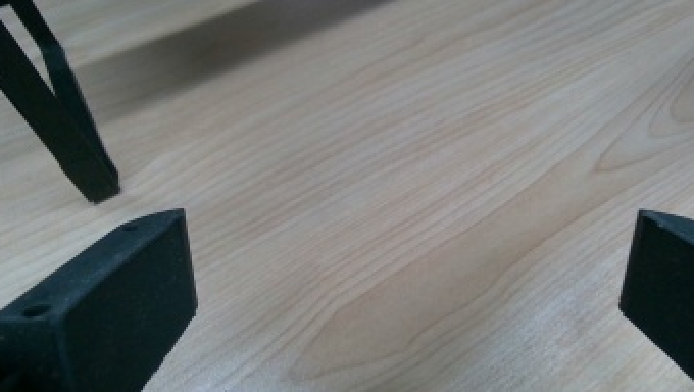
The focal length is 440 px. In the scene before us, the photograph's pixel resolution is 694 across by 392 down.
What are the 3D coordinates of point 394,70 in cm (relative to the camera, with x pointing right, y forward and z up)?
(2.2, 20.3, 5.8)

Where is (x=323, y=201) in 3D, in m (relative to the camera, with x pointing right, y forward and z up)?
(-0.008, 0.146, -0.002)

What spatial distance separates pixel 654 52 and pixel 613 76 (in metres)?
0.031

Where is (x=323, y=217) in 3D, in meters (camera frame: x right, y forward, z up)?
(-0.007, 0.141, -0.007)

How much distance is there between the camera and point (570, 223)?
0.131 metres

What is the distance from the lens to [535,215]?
0.134 meters

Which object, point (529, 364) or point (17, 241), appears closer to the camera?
point (529, 364)

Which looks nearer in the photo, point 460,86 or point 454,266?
point 454,266

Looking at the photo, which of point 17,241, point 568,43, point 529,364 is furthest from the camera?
point 568,43

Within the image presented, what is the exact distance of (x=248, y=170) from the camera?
16.1 centimetres

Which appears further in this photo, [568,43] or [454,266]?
[568,43]

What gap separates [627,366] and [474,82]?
0.127 metres

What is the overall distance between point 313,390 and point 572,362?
6.1cm

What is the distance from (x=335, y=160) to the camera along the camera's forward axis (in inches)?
6.33

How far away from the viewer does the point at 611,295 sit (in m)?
0.113

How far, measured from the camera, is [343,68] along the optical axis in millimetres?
208

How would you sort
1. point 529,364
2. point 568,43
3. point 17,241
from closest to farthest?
point 529,364 < point 17,241 < point 568,43

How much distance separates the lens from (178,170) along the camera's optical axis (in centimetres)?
16.3

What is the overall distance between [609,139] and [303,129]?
0.373ft

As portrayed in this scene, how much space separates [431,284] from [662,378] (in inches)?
2.21

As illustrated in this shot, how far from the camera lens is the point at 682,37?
20.1 centimetres

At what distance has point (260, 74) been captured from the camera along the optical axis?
0.211 meters

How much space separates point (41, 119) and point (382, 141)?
107mm
